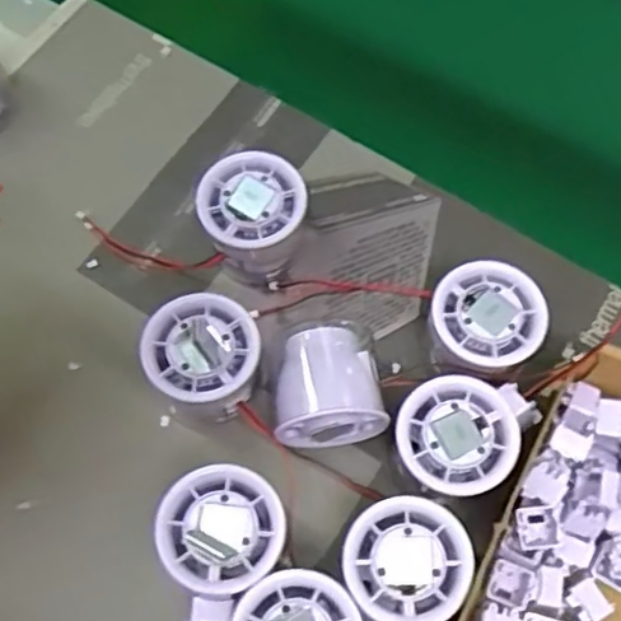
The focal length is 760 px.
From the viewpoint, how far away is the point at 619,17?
639mm

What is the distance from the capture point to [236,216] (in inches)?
16.76

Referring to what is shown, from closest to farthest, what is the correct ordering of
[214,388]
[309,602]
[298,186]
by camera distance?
[309,602], [214,388], [298,186]

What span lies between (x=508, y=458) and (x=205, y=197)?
212mm

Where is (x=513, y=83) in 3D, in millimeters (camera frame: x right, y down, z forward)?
(189, -210, 724)

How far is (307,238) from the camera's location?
47.8 cm

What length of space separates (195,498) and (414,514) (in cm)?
10.3

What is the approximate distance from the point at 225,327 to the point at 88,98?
0.220 metres

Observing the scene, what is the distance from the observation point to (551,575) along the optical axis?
36.7cm

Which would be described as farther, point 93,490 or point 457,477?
point 93,490

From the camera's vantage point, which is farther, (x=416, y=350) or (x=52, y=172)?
(x=52, y=172)

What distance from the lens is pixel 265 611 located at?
33.3 cm

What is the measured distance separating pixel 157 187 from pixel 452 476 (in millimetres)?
262

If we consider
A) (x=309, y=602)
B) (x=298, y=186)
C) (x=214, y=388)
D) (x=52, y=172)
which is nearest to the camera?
(x=309, y=602)

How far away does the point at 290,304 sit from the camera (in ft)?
1.489

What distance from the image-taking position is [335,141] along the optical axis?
0.507 meters

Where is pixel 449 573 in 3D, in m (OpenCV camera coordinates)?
(0.064, 0.121, 0.342)

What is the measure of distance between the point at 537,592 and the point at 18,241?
1.194ft

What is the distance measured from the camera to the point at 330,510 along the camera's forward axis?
404mm

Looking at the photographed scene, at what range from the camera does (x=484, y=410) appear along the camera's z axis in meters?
0.373

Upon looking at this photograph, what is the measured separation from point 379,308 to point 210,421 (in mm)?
120

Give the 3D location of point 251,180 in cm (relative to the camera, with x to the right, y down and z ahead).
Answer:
(-3.2, -7.1, 42.8)

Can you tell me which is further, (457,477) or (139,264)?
(139,264)
